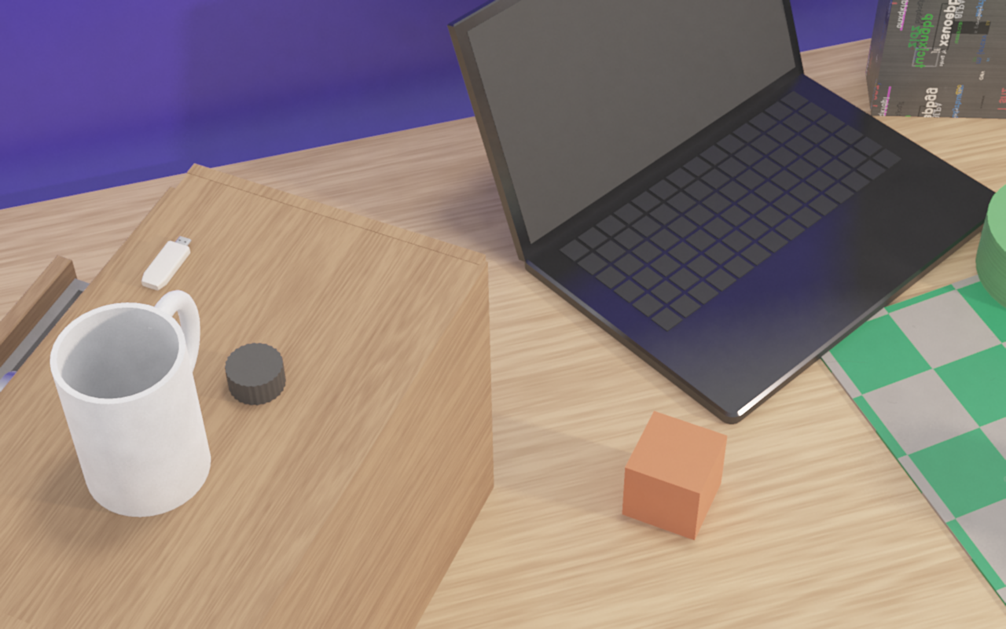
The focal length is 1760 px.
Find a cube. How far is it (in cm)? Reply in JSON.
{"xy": [673, 475], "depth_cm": 112.2}
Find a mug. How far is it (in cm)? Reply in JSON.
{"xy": [148, 428], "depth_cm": 85.4}
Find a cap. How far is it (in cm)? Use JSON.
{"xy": [255, 373], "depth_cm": 94.4}
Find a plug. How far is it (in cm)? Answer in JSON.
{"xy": [167, 263], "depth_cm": 101.5}
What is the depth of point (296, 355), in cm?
97.4
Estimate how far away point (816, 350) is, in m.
1.24
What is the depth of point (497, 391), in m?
1.24
